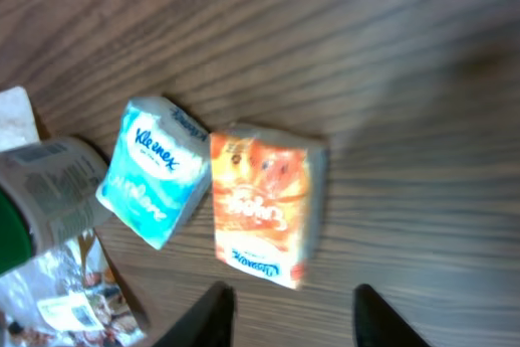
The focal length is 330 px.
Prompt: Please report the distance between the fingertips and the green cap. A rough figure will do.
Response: 17 centimetres

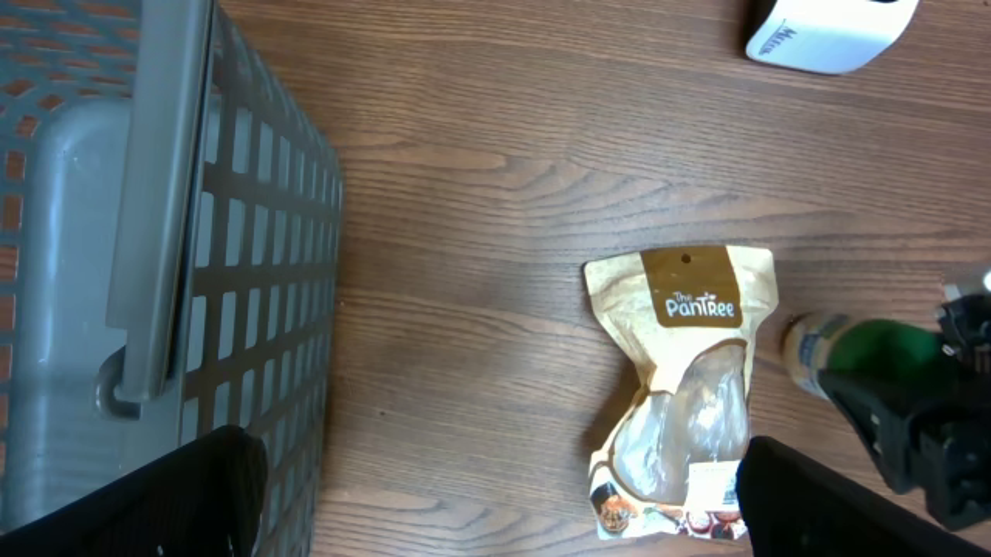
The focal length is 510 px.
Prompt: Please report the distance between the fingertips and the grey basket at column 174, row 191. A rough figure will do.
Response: 11 centimetres

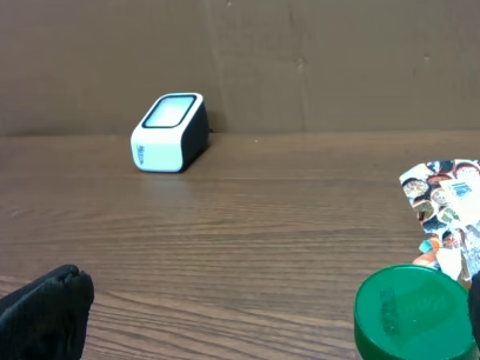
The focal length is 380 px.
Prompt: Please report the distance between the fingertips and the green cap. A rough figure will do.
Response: 14 centimetres

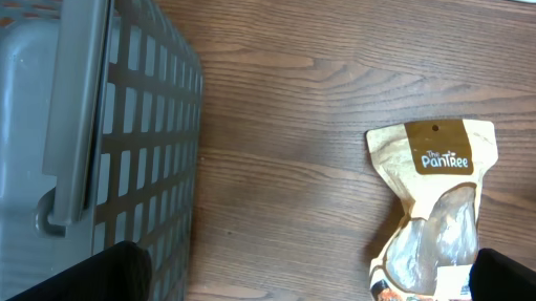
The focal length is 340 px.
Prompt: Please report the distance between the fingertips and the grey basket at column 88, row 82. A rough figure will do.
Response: 12 centimetres

